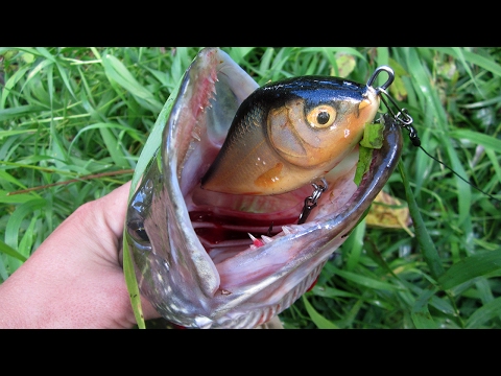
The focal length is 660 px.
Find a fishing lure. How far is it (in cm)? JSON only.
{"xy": [291, 135], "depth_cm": 25.6}
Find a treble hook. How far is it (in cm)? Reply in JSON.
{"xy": [312, 200], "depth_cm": 27.4}
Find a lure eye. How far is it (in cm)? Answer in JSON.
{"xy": [321, 116], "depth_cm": 24.9}
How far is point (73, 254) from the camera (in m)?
0.347
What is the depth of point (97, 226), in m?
0.360
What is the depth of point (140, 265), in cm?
27.4
